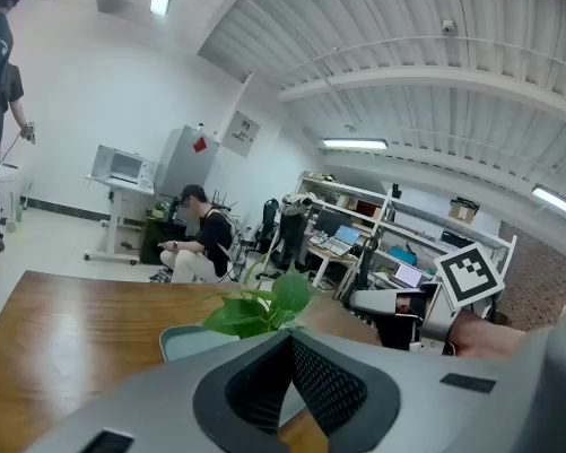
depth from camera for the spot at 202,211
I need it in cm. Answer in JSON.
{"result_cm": 135.2}

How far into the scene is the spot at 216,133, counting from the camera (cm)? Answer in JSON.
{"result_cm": 208.4}

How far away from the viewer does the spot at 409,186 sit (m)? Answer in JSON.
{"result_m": 3.108}

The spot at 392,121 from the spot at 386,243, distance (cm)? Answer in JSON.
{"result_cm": 207.2}

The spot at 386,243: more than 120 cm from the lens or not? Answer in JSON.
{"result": true}

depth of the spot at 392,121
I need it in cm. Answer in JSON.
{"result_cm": 225.3}

